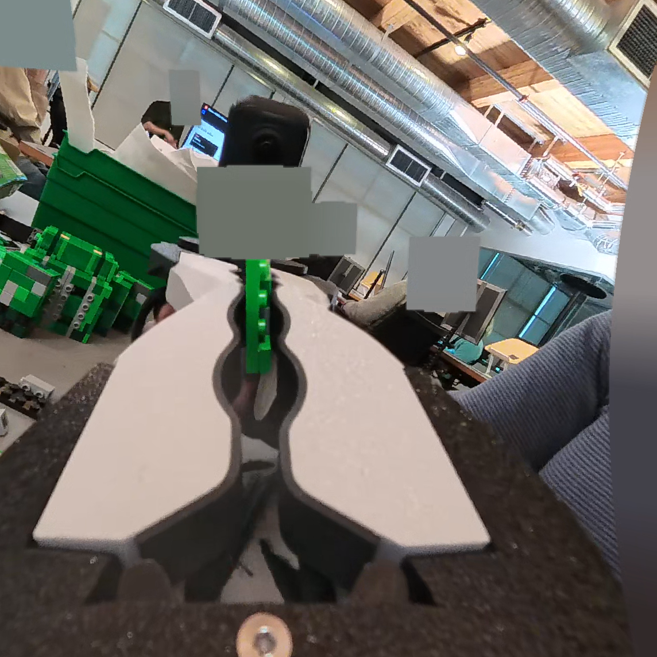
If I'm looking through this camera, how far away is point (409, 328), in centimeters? 266.1
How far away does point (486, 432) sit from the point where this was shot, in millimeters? 86
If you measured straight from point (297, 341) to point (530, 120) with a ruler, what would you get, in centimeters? 570.9
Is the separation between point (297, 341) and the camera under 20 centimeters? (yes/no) yes
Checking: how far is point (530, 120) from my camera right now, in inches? 198.2
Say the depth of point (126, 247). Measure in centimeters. 50.0
